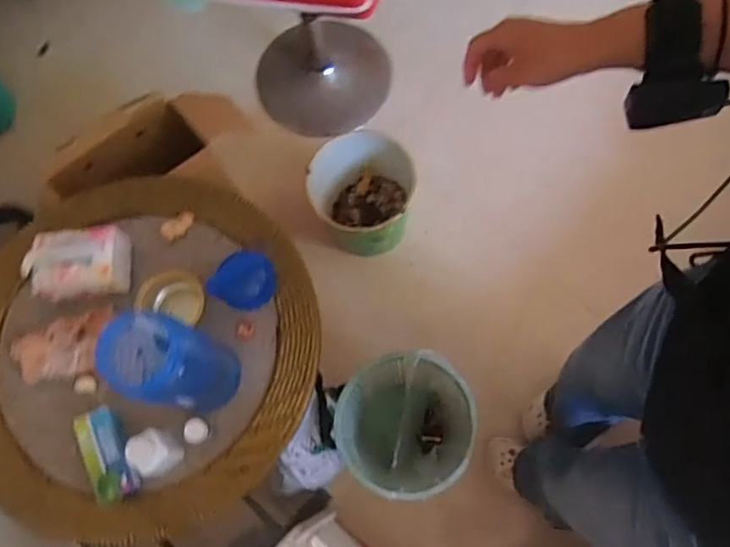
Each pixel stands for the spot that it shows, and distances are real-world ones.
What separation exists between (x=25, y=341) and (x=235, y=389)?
311 mm

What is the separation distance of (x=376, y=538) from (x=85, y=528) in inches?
55.19

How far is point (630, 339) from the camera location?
657 mm

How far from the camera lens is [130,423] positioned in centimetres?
89.8

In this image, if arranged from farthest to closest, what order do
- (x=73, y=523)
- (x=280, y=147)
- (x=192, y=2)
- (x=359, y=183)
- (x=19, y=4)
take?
(x=19, y=4)
(x=280, y=147)
(x=359, y=183)
(x=192, y=2)
(x=73, y=523)

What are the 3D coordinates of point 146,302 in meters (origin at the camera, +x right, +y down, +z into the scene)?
(-0.327, 0.044, 0.936)

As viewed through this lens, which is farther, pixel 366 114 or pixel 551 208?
pixel 366 114

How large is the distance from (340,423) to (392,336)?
40.2cm

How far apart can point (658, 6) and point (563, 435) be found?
913 millimetres

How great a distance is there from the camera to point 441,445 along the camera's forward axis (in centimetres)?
130.0

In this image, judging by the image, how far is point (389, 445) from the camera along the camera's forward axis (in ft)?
4.539

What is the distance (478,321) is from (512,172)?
0.398 m

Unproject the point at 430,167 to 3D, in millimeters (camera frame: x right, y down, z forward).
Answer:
(170, -273, 1556)

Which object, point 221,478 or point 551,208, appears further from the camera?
point 551,208

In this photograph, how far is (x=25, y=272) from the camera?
2.967 feet

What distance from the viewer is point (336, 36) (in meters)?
1.654

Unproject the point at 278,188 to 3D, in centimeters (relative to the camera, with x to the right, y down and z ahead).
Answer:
(-24.8, -24.6, 176.8)

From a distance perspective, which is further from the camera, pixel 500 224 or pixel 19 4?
pixel 19 4

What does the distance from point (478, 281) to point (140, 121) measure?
2.884ft

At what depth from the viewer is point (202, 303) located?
2.923ft

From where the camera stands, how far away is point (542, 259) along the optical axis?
1577mm

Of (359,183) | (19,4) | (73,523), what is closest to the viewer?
(73,523)

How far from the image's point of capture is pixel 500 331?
156.9 cm
